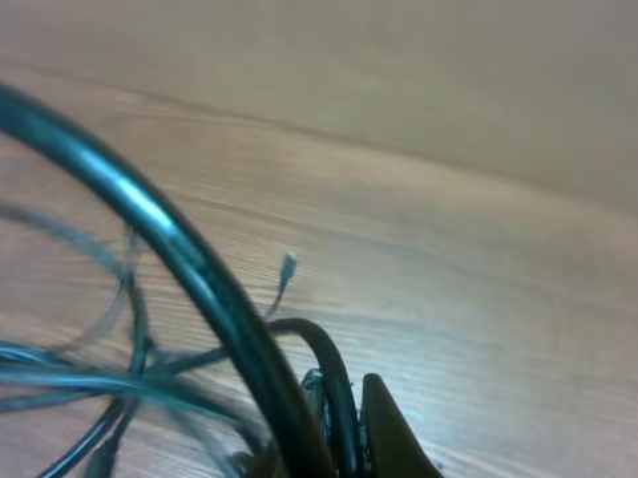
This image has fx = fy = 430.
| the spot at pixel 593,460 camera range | 41.8 cm |
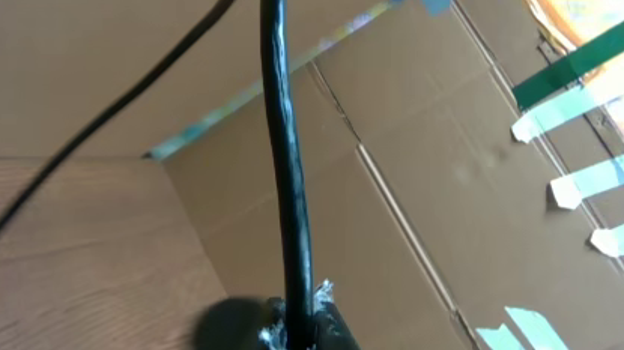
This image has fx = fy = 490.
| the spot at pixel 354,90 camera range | 100.3 cm |
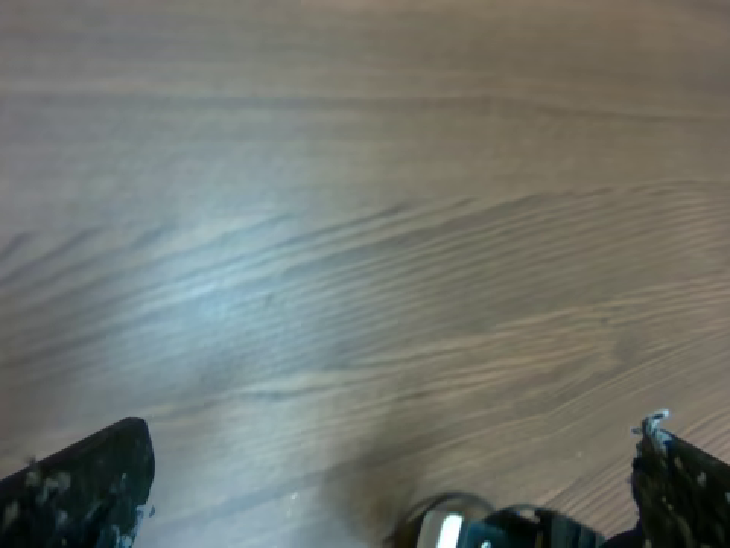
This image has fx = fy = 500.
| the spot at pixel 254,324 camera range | 36.2 cm |
